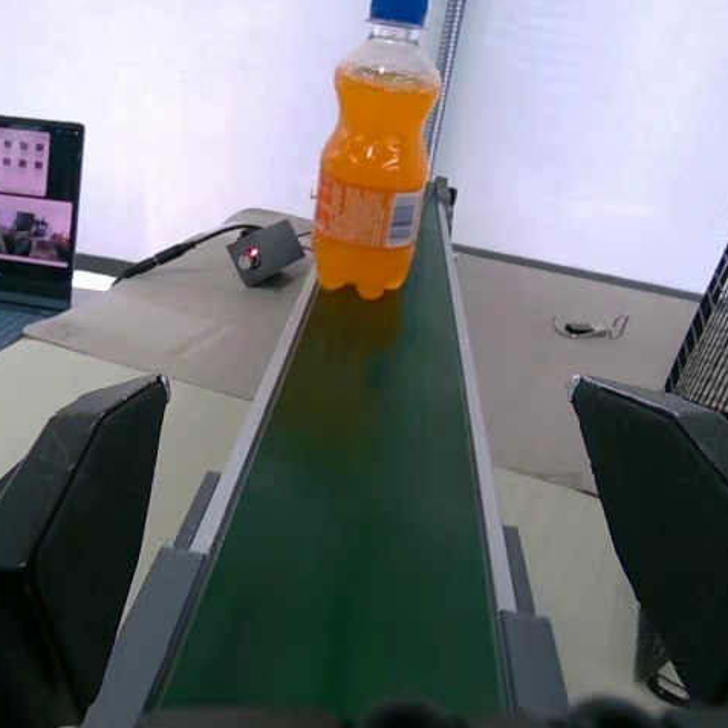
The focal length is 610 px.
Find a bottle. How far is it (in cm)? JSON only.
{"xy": [372, 167], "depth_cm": 31.4}
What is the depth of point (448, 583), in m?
0.171
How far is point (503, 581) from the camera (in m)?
0.173
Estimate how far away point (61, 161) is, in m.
0.725
